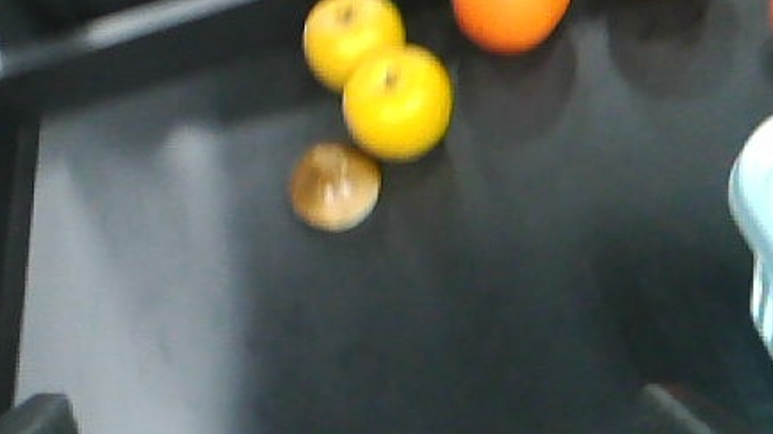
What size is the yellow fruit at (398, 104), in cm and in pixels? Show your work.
Real size ~ 8.1 cm
Opposite edges: (386, 50), (410, 159)
Size in pixels = sqrt((410 - 386)**2 + (159 - 50)**2) = 112 px
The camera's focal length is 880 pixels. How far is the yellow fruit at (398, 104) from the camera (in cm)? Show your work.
Distance = focal length * real size / size in pixels = 880 * 8.1 / 112 = 63.6 cm
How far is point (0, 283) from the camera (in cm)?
67.2
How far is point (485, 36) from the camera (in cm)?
67.4
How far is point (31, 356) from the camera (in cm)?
63.7
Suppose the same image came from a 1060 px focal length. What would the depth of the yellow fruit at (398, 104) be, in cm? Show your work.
Distance = focal length * real size / size in pixels = 1060 * 8.1 / 112 = 76.7 cm
